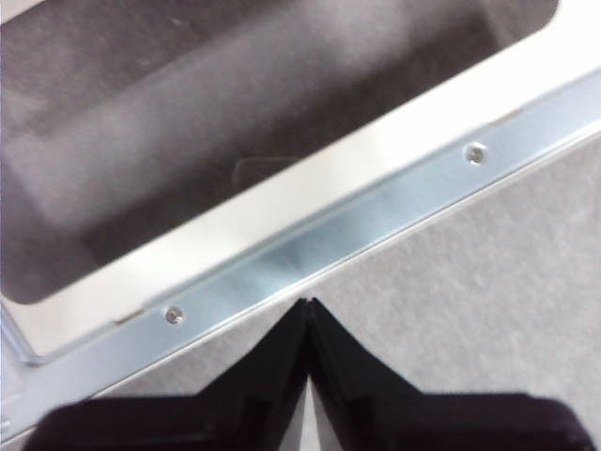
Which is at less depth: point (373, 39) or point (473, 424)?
Pretty sure it's point (473, 424).
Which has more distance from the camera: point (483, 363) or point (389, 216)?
I think point (483, 363).
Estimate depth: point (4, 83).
The depth is 0.191m.
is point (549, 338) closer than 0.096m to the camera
No
